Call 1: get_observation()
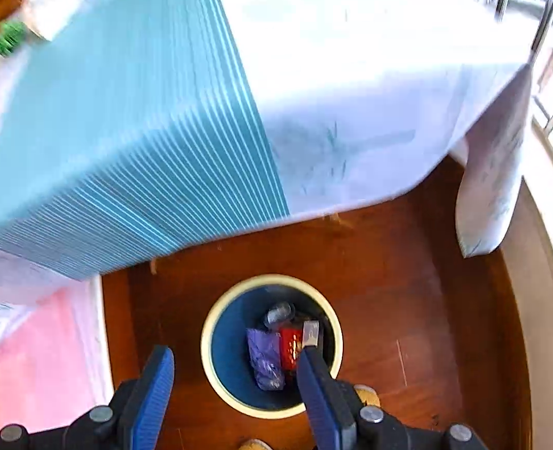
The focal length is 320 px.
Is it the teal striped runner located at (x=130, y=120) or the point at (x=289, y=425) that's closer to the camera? teal striped runner located at (x=130, y=120)
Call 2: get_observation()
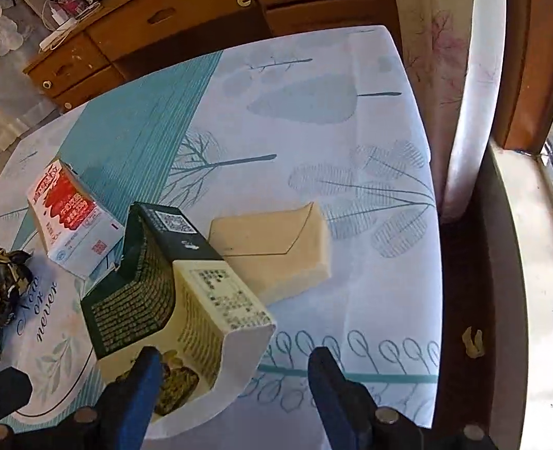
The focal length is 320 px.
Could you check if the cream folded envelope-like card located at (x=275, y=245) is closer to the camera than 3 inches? No
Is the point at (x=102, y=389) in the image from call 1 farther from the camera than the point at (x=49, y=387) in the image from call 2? Yes
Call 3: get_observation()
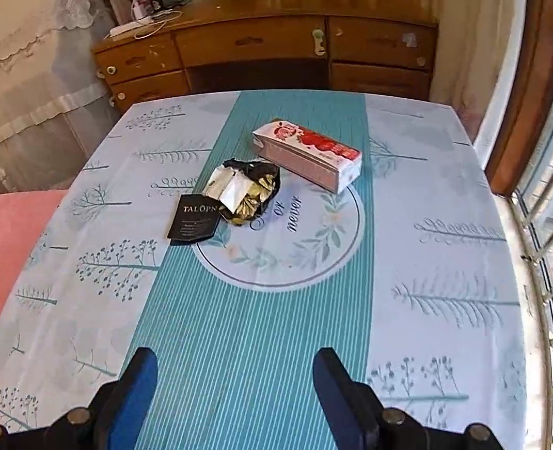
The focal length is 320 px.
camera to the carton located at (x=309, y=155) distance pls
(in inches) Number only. 14.3
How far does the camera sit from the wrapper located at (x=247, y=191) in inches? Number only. 13.3
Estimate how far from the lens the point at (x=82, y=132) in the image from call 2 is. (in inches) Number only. 13.2
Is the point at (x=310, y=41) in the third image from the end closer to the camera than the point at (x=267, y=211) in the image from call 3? Yes
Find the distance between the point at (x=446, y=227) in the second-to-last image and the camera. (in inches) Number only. 31.3
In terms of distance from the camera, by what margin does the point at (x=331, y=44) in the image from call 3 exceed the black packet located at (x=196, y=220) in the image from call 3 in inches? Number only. 19.4
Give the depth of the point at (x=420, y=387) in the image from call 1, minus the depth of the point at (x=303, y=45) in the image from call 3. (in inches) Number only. -10.0
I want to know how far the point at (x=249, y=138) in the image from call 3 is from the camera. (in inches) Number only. 18.3
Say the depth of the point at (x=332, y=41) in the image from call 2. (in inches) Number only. 10.3
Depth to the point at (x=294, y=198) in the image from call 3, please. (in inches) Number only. 14.8
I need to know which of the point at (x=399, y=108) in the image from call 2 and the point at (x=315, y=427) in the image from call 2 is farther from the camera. point at (x=399, y=108) in the image from call 2
